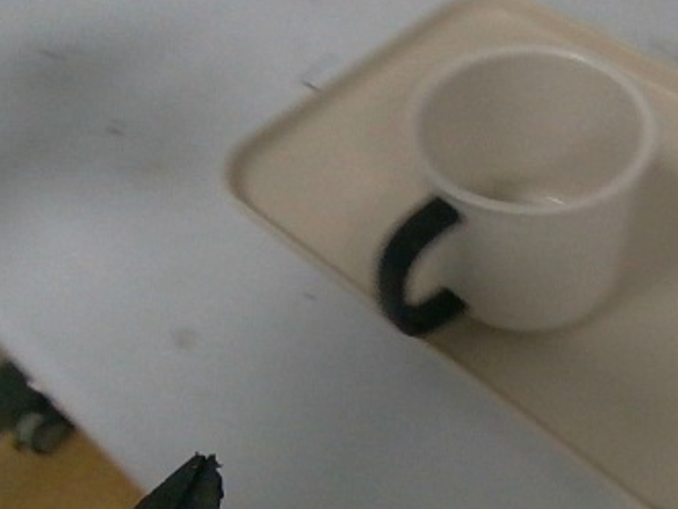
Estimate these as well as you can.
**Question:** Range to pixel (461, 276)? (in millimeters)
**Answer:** 328 mm

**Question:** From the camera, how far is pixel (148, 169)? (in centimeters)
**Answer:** 46.0 cm

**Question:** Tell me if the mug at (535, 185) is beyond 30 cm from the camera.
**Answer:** Yes

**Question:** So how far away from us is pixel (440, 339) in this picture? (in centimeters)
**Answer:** 35.9 cm

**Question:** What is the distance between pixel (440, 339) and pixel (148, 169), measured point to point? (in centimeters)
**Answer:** 19.6 cm

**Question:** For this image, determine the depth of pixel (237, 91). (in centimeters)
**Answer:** 49.2 cm

